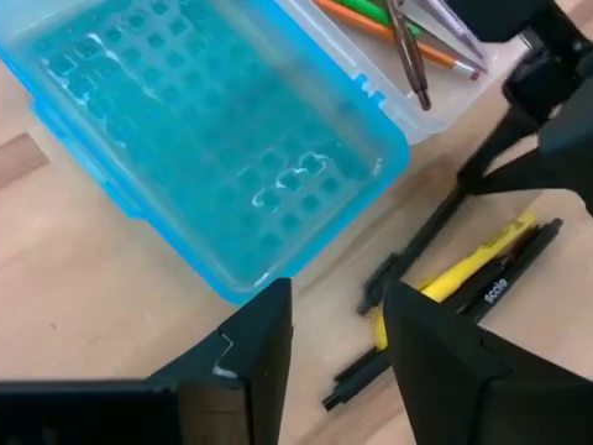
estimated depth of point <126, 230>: 22.7 centimeters
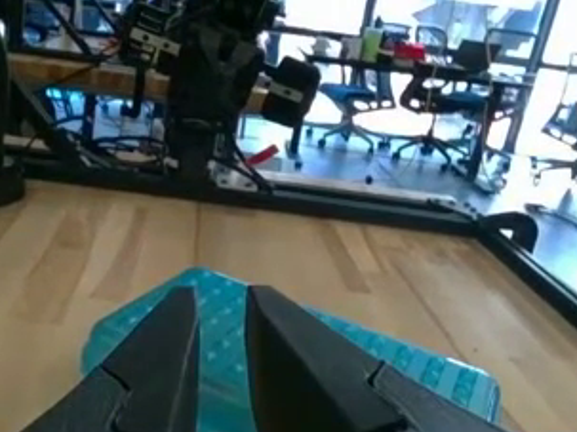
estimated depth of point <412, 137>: 426.8 centimeters
